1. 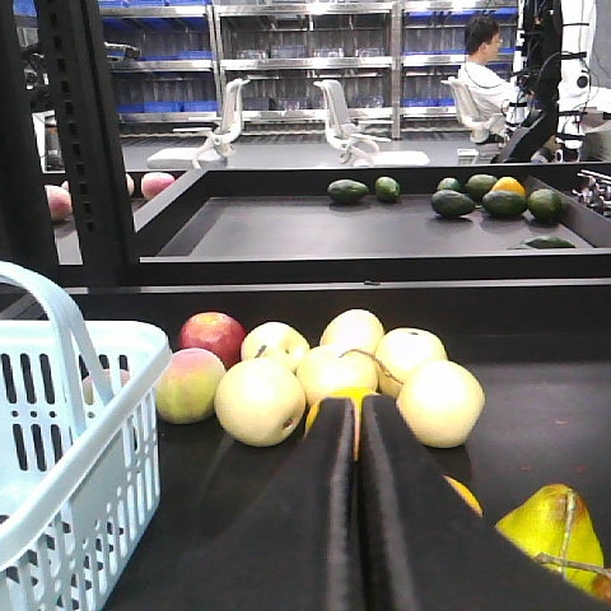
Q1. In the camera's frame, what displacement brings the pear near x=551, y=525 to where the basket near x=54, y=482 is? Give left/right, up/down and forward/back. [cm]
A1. left 27.8, up 5.0, back 7.6

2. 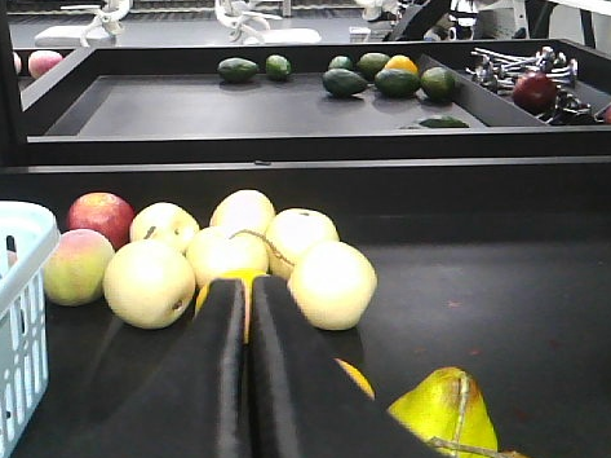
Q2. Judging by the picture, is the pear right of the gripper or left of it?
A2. right

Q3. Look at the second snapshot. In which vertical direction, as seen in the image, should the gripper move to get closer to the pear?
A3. down

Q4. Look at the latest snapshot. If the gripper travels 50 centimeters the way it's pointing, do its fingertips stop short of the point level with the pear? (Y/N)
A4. N

